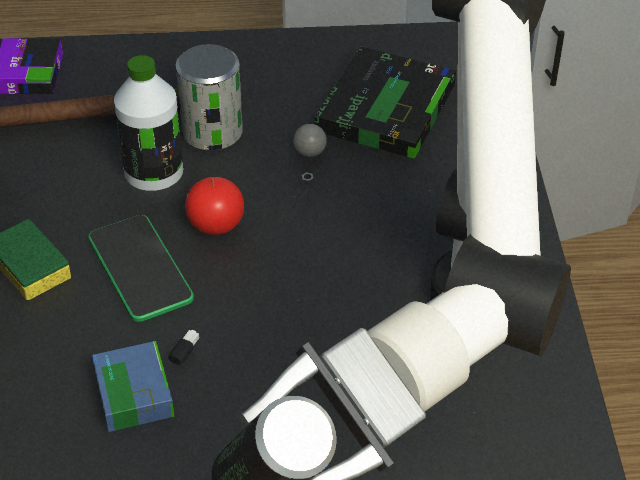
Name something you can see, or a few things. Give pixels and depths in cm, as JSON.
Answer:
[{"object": "bottle", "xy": [148, 127], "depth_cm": 144.8}]

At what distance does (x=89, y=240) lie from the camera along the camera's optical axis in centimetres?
145.2

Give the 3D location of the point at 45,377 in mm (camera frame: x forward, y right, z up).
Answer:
(1320, -280, -140)

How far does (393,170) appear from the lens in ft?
5.058

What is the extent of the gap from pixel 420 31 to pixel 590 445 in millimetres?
687

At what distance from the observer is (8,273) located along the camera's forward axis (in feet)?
4.598

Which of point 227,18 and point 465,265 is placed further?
point 227,18

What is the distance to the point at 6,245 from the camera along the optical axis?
1414mm

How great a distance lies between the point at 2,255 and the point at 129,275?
0.455 ft

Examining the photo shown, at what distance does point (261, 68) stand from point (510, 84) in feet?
2.404

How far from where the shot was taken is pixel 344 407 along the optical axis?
890 millimetres

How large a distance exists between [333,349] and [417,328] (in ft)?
0.198

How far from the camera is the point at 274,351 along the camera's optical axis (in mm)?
1345

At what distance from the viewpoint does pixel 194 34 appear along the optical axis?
1731 millimetres

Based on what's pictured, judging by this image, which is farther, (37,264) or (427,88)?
(427,88)

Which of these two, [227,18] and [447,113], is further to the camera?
[227,18]

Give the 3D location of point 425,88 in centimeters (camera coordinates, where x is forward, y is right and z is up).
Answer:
(161.1, 13.1, 18.8)

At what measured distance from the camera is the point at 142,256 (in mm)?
1429
